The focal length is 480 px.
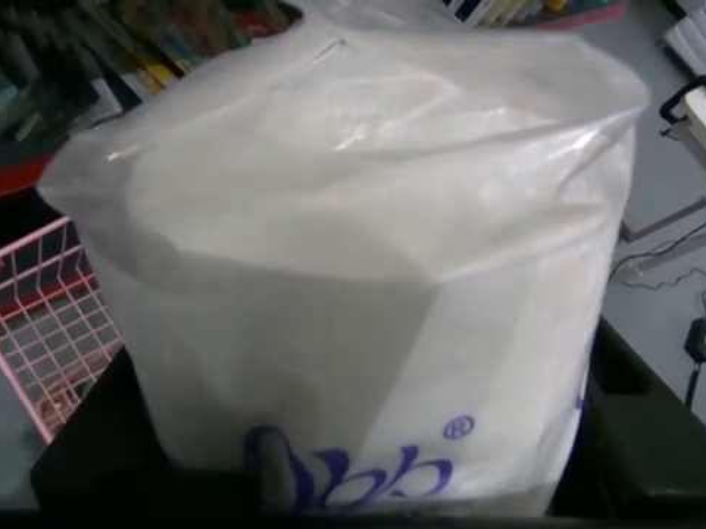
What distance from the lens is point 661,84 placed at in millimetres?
2861

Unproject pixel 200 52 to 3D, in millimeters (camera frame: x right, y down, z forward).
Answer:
(-287, -399, 894)

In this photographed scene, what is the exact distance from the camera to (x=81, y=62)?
0.771 m

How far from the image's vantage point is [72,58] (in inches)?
30.12

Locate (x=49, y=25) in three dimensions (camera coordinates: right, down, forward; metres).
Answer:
(-0.502, -0.395, 0.769)

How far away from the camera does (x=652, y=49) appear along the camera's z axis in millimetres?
2919

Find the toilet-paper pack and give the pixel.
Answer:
(368,265)

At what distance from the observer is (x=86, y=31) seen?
31.64 inches

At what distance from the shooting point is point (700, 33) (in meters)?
2.883

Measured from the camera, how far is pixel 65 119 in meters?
0.731

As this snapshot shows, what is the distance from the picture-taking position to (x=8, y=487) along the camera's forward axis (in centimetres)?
93.8
